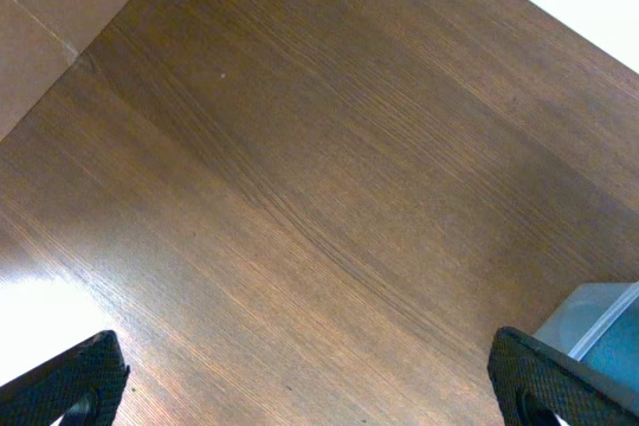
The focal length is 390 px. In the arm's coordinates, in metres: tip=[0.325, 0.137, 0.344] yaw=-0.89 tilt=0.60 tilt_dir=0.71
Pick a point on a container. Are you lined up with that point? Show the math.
Container: at (608, 314)
Spot straight below the gripper: (317, 286)
Error right in the image ≈ 0.245 m
Error up in the image ≈ -0.016 m
Image right, in the arm's axes = (cos(yaw), sin(yaw)) = (cos(-0.89), sin(-0.89)) = (0.629, -0.777)
Image up, in the arm's axes = (-sin(yaw), cos(yaw)) = (0.777, 0.629)
Move = error right × image right + error up × image up = 0.245 × (0.629, -0.777) + (-0.016) × (0.777, 0.629) = (0.142, -0.200) m
Goal = tip + move = (0.325, 0.137) + (0.142, -0.200) = (0.467, -0.063) m
Distance to move = √(0.142² + (-0.200)²) = 0.245 m
Lined up (within 0.02 m)? 0.245 ≥ 0.02, so no
